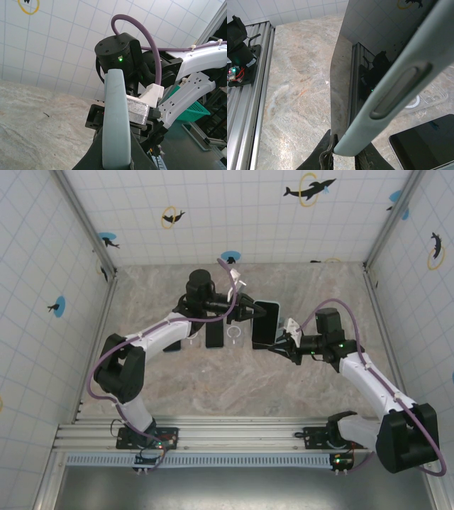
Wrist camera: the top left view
Does the phone case at (x=115, y=120) appear deeper in the image than the point at (x=110, y=56)?
A: Yes
B: No

B: No

Which has the lower depth value, the point at (x=202, y=155) or the point at (x=117, y=43)?
A: the point at (x=202, y=155)
B: the point at (x=117, y=43)

B: the point at (x=117, y=43)

In three-dimensional space, how far apart are the point at (x=221, y=100) and the phone case at (x=115, y=120)?
A: 6.415 m
B: 3.278 m
C: 0.856 m
D: 1.675 m

B: 3.278 m

distance from camera to the point at (x=221, y=100)?
A: 8.222 m
B: 14.586 m
C: 4.635 m
D: 2.613 m

D: 2.613 m

If you measured straight from the point at (x=84, y=22) to the point at (x=202, y=155) with a ruler, what would you get?
A: 0.778 m
B: 0.360 m
C: 0.529 m
D: 1.144 m

A: 0.778 m

What's farther from the viewpoint: the point at (x=42, y=67) or the point at (x=107, y=79)?
A: the point at (x=107, y=79)
B: the point at (x=42, y=67)

B: the point at (x=42, y=67)

What depth would a depth sensor at the camera report for the point at (x=84, y=22)?
A: 0.548 m
B: 0.390 m

A: 0.548 m

What's the length of the vector from the point at (x=107, y=79) to the point at (x=110, y=56)?
A: 0.063 m
B: 0.114 m
C: 0.205 m

B: 0.114 m

